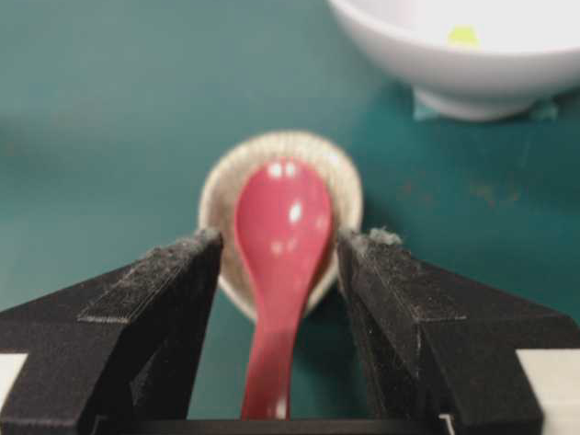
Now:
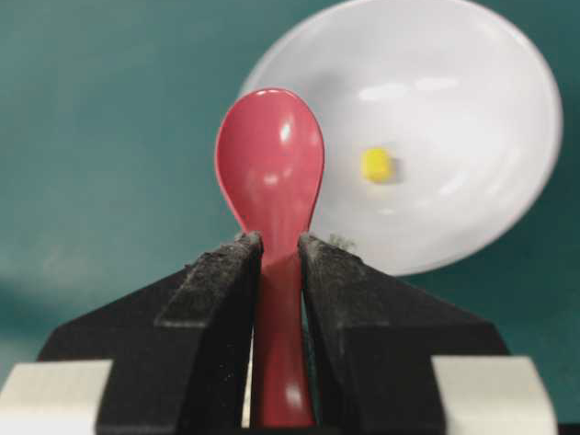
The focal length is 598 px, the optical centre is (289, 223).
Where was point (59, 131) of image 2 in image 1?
[114, 20]
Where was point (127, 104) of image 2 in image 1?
[192, 8]
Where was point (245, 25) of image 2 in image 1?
out of view
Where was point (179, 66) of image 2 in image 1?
out of view
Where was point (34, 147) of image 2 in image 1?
[83, 28]
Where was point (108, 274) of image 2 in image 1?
[130, 127]
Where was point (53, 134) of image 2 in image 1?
[107, 21]
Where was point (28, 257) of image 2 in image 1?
[43, 107]
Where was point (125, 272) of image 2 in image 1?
[151, 127]
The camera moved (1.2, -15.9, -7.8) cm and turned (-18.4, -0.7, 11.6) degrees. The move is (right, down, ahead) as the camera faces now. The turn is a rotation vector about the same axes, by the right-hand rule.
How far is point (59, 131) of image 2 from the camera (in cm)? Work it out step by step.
Match in image 1: (114, 20)
Lens distortion: small
With the camera's turn undone = (114, 20) rotated by (18.4, 0.7, -11.6) degrees = (27, -177)
Shift in y = -177 − 131 = -308 px
Pixels from centre = -177 − 223 = -400 px
Depth = (focal length × move down − pixels from centre × move ahead) / shift = (598 × (-15.9) − (-400) × (-7.8)) / (-308) = (-9508.2 − 3120) / (-308) = -12628.2 / (-308) = 41.0 cm
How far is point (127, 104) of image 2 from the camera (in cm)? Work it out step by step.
Match in image 1: (192, 8)
Lens distortion: small
With the camera's turn undone = (192, 8) rotated by (18.4, 0.7, -11.6) degrees = (111, -214)
Shift in y = -214 − 104 = -318 px
Pixels from centre = -214 − 223 = -437 px
Depth = (focal length × move down − pixels from centre × move ahead) / shift = (598 × (-15.9) − (-437) × (-7.8)) / (-318) = (-9508.2 − 3408.6) / (-318) = -12916.8 / (-318) = 40.6 cm
